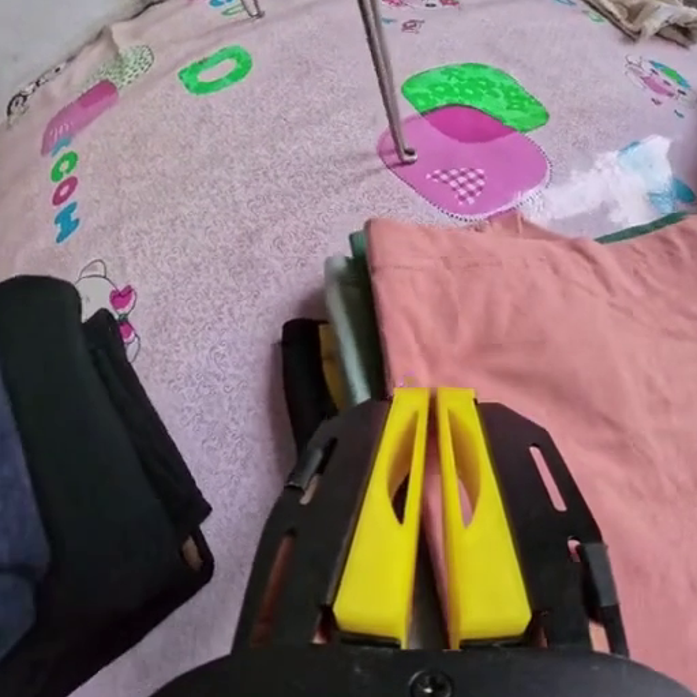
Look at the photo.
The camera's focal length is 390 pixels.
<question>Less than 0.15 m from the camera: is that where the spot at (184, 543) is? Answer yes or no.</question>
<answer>no</answer>
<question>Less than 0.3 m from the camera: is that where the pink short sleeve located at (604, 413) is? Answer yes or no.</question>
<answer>yes</answer>
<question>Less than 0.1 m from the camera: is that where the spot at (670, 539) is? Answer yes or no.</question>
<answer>no</answer>
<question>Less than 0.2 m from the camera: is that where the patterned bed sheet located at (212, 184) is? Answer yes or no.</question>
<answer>no</answer>
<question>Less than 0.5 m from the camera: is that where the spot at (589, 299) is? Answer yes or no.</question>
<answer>yes</answer>
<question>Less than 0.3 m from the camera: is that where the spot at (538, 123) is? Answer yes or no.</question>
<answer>no</answer>
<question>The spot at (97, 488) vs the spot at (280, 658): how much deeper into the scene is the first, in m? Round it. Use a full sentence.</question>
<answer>The distance from the camera to the spot at (97, 488) exceeds that to the spot at (280, 658) by 0.14 m.</answer>
